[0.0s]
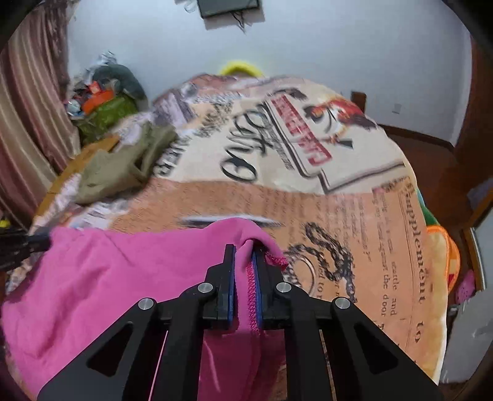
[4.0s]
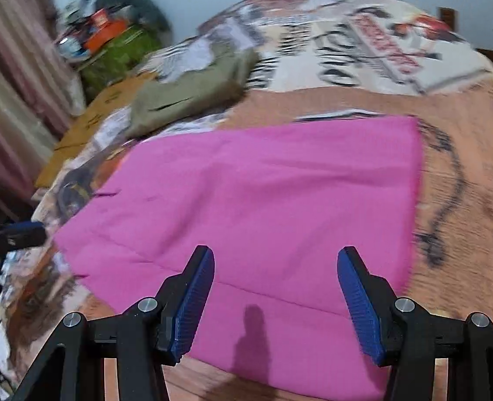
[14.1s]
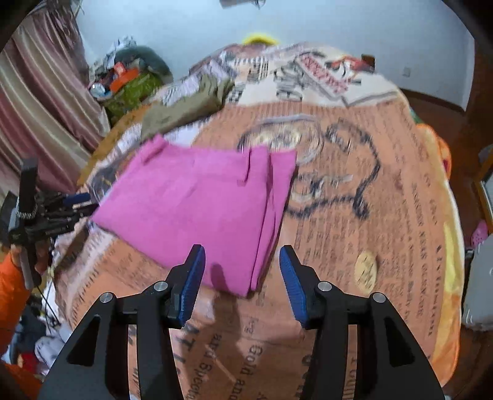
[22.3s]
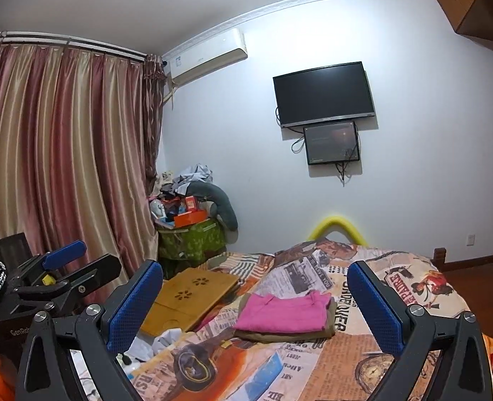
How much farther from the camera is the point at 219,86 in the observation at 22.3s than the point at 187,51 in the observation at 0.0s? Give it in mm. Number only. 841
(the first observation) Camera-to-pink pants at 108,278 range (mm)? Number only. 133
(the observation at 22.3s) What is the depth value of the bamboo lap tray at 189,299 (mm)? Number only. 859
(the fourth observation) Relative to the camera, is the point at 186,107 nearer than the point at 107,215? No.
